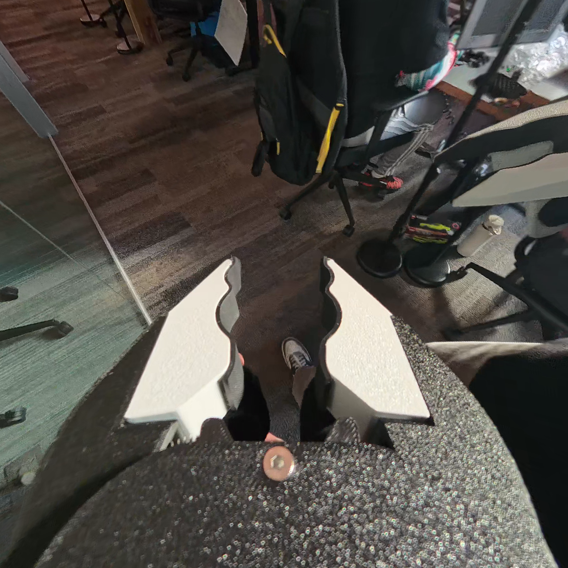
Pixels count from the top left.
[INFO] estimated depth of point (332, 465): 49 millimeters
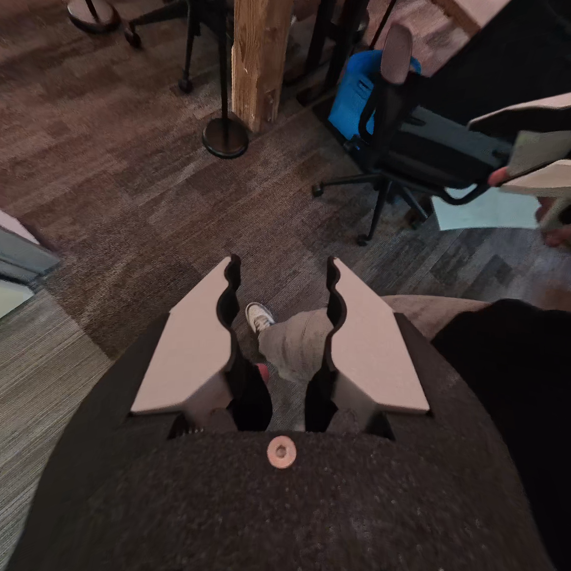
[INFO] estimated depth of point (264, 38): 971 millimeters
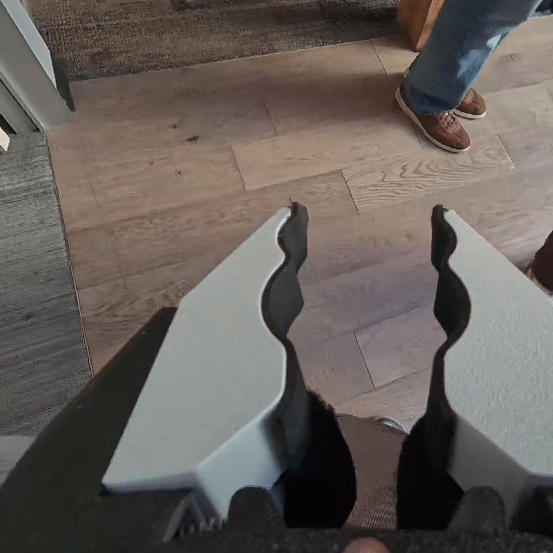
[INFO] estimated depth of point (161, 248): 1303 millimeters
